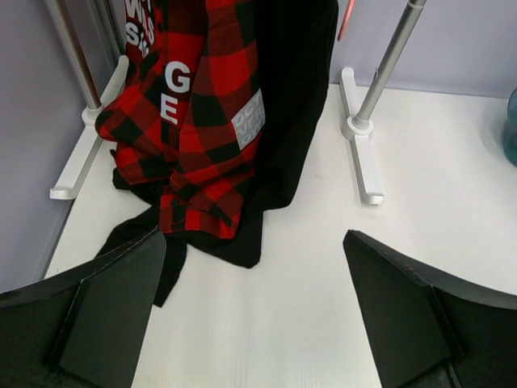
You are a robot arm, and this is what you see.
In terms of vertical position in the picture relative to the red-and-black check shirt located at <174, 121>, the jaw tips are further down.
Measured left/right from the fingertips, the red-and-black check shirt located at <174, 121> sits 4.1 inches to the left.
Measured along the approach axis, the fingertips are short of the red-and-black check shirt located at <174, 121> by 9.5 inches.
